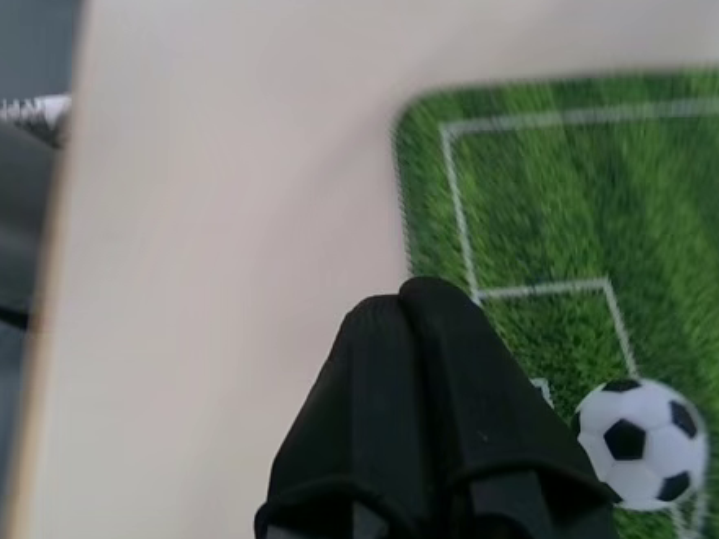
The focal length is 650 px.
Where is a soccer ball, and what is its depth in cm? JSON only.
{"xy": [639, 430], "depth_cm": 11.0}
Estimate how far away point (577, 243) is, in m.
0.147
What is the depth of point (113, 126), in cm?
16.9
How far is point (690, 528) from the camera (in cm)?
11.6
